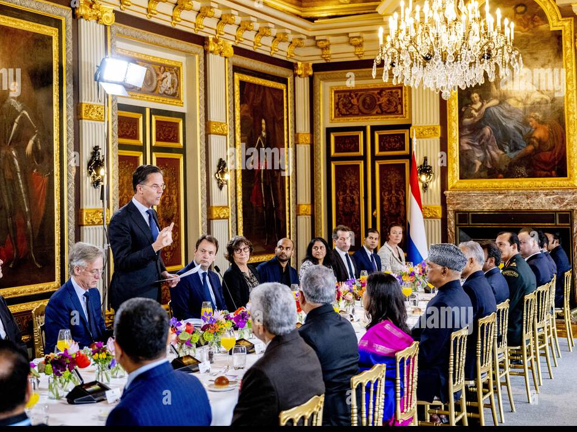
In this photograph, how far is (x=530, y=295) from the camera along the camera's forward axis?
24.1 feet

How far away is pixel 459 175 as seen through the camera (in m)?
12.6

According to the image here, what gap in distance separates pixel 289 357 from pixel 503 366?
5.52 m

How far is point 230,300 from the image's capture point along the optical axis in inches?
297

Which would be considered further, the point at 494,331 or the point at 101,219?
the point at 101,219

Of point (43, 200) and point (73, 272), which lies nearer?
point (73, 272)

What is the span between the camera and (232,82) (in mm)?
11927

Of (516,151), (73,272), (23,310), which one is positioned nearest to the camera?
(73,272)

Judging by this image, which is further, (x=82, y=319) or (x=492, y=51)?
(x=492, y=51)

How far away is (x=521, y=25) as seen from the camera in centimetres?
1204

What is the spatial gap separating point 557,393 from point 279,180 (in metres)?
6.94

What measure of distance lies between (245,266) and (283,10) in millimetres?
6864

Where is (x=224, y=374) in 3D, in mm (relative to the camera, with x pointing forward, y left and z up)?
(4505, 397, -980)

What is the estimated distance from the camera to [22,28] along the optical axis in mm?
8014

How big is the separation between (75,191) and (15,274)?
52.3 inches

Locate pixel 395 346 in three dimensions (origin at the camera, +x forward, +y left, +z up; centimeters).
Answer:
(472, -68, -83)

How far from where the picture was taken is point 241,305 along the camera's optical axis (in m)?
7.49

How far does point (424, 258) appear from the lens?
10.2 metres

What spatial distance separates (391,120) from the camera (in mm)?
13538

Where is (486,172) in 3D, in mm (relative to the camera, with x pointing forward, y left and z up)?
(12406, -3339, 738)

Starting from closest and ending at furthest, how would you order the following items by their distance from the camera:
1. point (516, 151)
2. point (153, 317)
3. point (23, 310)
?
point (153, 317)
point (23, 310)
point (516, 151)

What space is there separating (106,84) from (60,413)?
5162mm

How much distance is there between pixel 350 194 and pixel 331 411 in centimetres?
976
